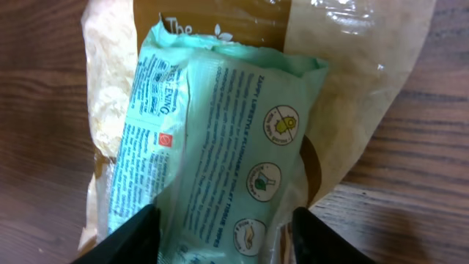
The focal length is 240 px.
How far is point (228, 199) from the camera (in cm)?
8.1
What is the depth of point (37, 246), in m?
0.266
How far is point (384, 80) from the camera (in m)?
0.090
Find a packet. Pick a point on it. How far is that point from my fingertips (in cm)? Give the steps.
Where the fingertips would meet: at (231, 218), depth ≈ 9.5 cm
Packet: at (243, 88), depth ≈ 7.9 cm
Ahead = object depth - fingertip depth = 7.9 - 9.5 = -1.6 cm
Right of the fingertips ≈ 0.4 cm
Down from the fingertips ≈ -4.9 cm
Distance = √(ahead² + right² + down²) = √((-1.6)² + 0.4² + (-4.9)²) = 5.2 cm
